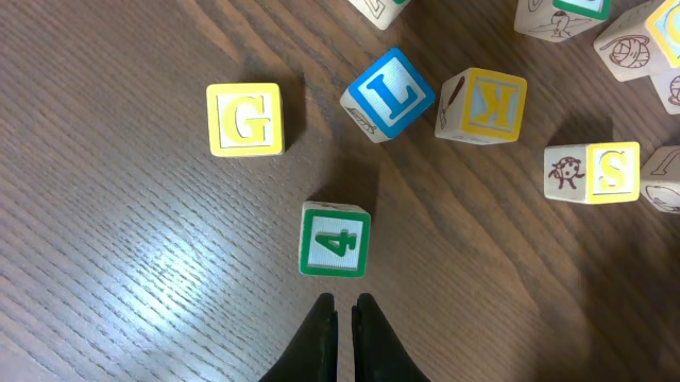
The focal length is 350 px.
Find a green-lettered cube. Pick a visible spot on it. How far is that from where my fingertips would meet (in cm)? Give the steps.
Where the fingertips would meet: at (339, 313), depth ≈ 9.5 cm
Green-lettered cube: at (336, 223), depth ≈ 15.3 cm
Ahead = object depth − fingertip depth = 15.3 − 9.5 = 5.8 cm
Right of the fingertips ≈ -0.2 cm
Down from the fingertips ≈ -1.9 cm
Distance = √(ahead² + right² + down²) = √(5.8² + (-0.2)² + (-1.9)²) = 6.1 cm
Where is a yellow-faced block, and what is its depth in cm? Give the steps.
Location: (244, 104)
Edge pixels: (208, 121), (282, 118)
Size in pixels = √((282 − 208)² + (121 − 118)²) = 74 px
True size ≈ 3.0 cm
Distance from the camera = focal length × true size ÷ size in pixels = 350 × 3.0 ÷ 74 = 14.2 cm
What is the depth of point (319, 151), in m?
0.180
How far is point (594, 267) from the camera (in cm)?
20.7
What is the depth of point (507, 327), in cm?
20.2
